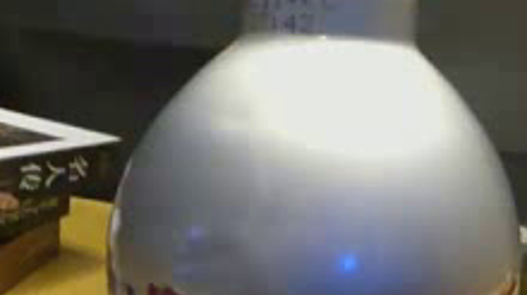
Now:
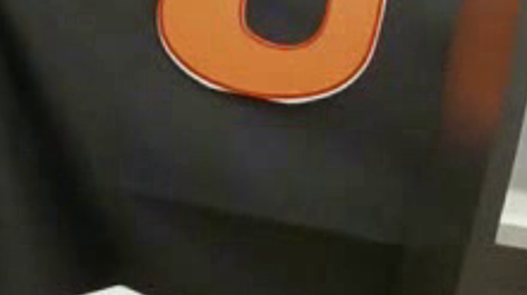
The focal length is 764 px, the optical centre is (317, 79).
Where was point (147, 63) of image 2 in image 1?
out of view
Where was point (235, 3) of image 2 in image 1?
out of view
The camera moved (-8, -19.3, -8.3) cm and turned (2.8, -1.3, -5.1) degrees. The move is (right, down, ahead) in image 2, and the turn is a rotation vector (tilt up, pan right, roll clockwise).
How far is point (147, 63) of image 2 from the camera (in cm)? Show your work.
In image 1: out of view, so can't triangulate
Depth by eye ≈ 86.0 cm
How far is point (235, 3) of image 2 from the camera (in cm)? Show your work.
In image 1: out of view, so can't triangulate
Depth by eye ≈ 86.4 cm
